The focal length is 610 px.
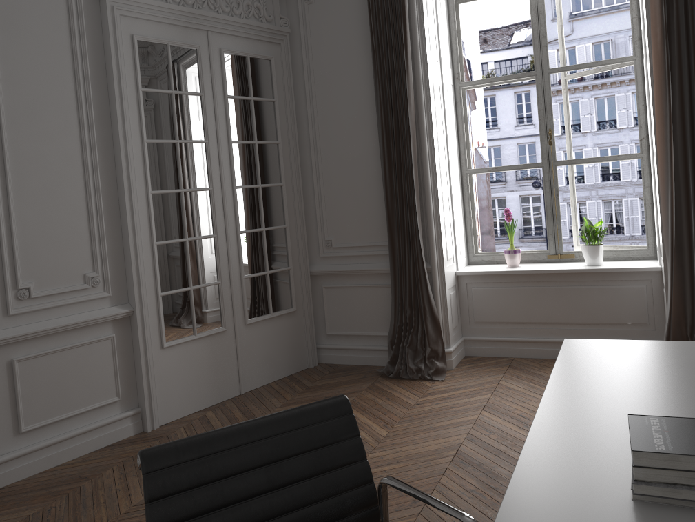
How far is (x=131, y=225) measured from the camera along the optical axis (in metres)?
3.80

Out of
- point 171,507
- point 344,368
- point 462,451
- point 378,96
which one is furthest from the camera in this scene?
point 344,368

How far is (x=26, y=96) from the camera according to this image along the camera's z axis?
11.1 feet

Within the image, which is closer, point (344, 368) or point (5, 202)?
point (5, 202)

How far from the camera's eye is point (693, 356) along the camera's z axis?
2056 millimetres

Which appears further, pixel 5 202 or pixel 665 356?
pixel 5 202

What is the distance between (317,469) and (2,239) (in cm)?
271

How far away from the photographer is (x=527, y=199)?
7.69 meters

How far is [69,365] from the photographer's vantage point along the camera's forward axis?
11.9 ft

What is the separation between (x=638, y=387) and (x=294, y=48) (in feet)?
13.0

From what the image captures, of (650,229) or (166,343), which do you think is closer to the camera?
(166,343)

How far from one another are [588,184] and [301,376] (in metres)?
4.57

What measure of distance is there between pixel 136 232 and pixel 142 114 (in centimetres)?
76

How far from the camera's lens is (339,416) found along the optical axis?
141cm

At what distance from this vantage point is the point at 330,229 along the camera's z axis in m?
4.99

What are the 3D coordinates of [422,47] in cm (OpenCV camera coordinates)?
(56, -159, 444)

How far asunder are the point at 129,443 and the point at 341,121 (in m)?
2.76

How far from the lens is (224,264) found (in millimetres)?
4389

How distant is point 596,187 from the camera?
737cm

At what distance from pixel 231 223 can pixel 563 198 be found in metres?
4.74

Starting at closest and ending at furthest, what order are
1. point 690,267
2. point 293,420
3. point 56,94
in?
point 293,420, point 56,94, point 690,267

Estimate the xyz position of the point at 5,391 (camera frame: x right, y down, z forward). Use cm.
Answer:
(-185, 70, 336)

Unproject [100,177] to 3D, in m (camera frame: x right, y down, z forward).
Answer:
(-1.52, -0.51, 3.73)
